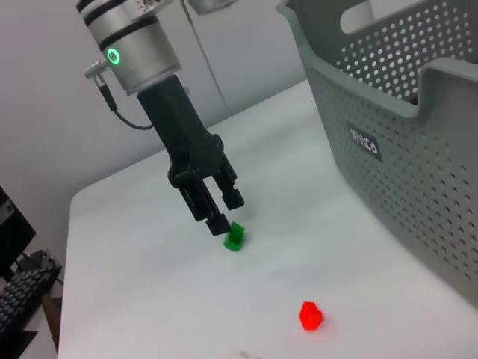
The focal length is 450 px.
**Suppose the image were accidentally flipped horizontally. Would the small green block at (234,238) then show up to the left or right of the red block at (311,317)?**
right

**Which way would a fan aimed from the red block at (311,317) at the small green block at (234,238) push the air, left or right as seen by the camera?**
left

